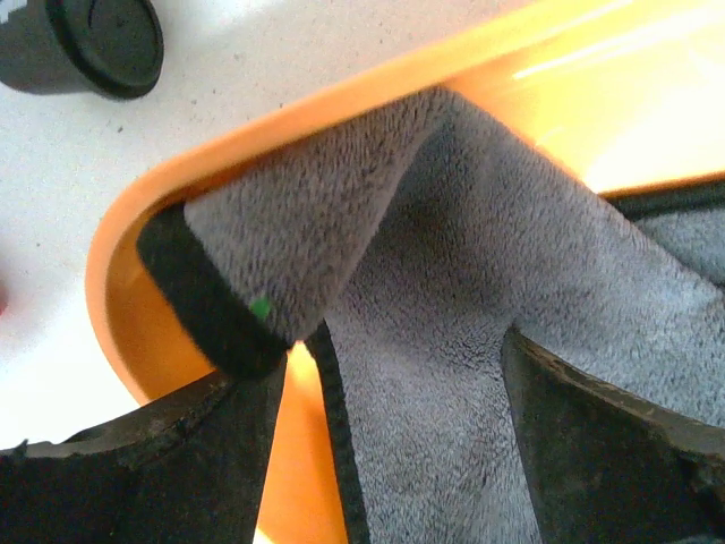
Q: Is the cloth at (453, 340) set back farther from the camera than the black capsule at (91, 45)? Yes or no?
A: Yes
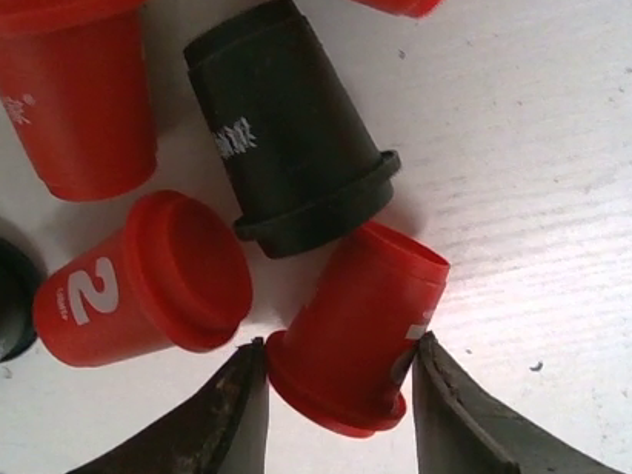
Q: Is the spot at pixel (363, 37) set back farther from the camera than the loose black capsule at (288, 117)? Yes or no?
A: Yes
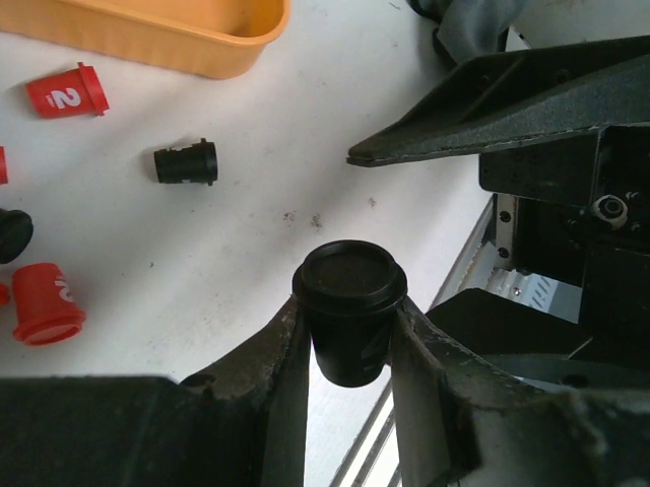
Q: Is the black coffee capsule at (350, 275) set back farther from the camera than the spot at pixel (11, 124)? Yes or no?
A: No
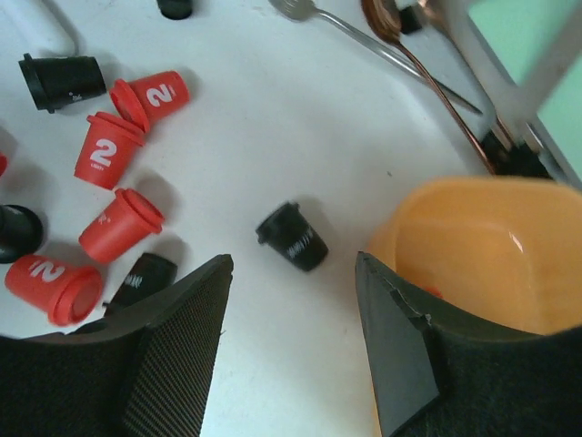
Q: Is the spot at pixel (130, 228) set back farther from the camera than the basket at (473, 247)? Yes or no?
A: No
